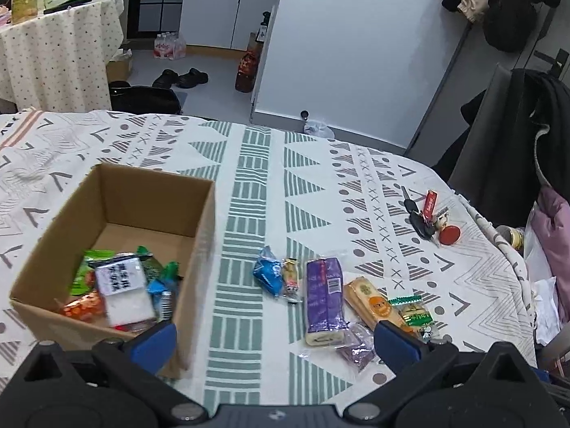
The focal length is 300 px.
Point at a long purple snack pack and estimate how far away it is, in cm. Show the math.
Pixel: (324, 279)
Edge pixels: (305, 300), (343, 299)
Apparent size = √((343 - 305)² + (300 - 299)²) = 38 px
True size ≈ 4.5 cm
Depth = focal length · true size / apparent size = 300 · 4.5 / 38 = 35.5 cm
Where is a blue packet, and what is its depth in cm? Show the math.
Pixel: (267, 267)
Edge pixels: (258, 257), (282, 287)
Apparent size = √((282 - 258)² + (287 - 257)²) = 38 px
True size ≈ 4.7 cm
Depth = focal length · true size / apparent size = 300 · 4.7 / 38 = 37.1 cm
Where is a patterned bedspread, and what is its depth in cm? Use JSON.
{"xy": [303, 196], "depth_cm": 50.7}
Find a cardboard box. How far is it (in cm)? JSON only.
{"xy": [121, 209], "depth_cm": 36.4}
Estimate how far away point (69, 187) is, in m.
0.42
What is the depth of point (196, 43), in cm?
221.3
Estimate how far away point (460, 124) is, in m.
1.17
